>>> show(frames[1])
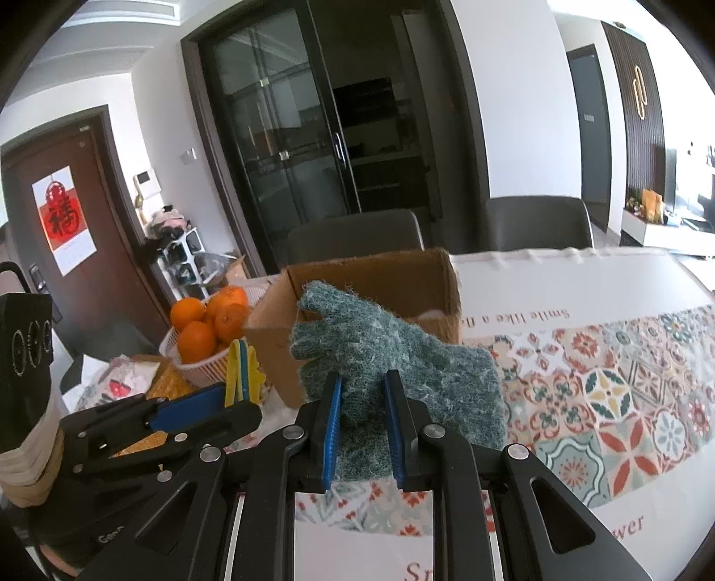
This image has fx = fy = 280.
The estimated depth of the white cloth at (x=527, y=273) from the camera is 51.7 centimetres.
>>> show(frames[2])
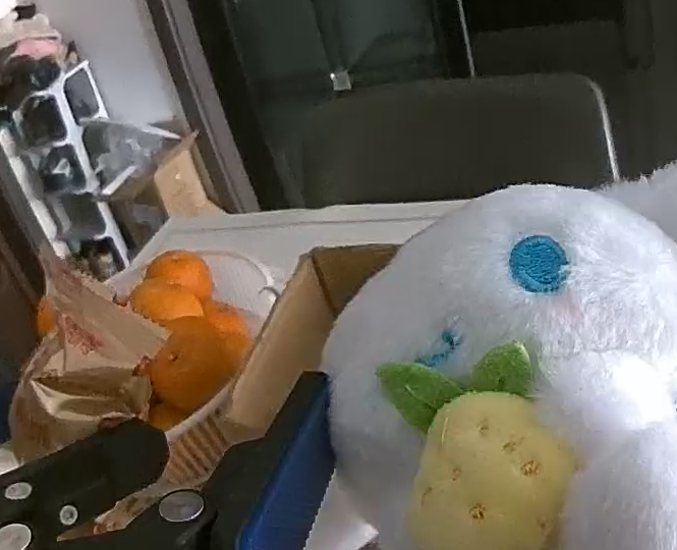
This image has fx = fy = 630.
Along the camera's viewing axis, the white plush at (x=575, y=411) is 7.5 centimetres out.
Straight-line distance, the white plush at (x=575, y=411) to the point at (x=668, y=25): 166.5 centimetres.
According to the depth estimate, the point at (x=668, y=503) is 6.2 centimetres from the camera.
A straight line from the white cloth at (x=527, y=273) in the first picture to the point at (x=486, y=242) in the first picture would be 17.8 centimetres long.
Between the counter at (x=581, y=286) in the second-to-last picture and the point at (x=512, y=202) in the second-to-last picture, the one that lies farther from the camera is the point at (x=512, y=202) in the second-to-last picture.
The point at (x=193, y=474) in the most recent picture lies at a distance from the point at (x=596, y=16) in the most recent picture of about 152.0 centimetres.
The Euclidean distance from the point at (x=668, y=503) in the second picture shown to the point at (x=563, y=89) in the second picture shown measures 62.8 centimetres.
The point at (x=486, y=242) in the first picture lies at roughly 66.3 centimetres from the camera.
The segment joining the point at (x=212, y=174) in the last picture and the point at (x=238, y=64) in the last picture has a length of 34.6 centimetres.
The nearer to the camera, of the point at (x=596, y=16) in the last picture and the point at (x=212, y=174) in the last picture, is the point at (x=596, y=16) in the last picture.
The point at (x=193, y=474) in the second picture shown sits 46.7 centimetres from the camera.
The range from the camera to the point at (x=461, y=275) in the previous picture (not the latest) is 56.0 centimetres.
